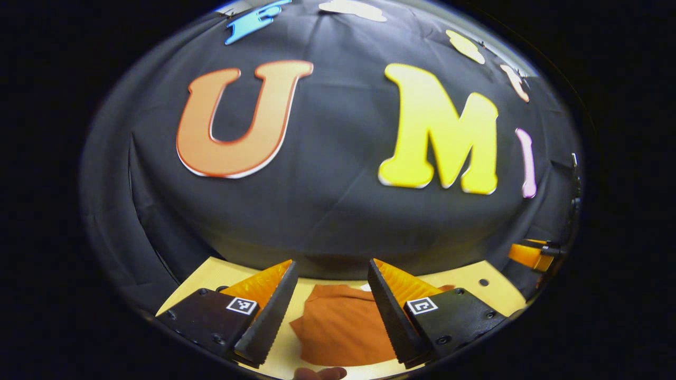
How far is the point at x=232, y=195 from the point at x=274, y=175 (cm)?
11

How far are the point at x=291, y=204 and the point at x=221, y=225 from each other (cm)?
20

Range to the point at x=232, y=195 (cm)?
32

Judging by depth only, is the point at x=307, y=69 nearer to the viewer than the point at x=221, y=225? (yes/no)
yes

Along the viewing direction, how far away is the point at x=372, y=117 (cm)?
30

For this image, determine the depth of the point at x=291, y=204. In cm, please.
34

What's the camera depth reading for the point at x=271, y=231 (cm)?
35

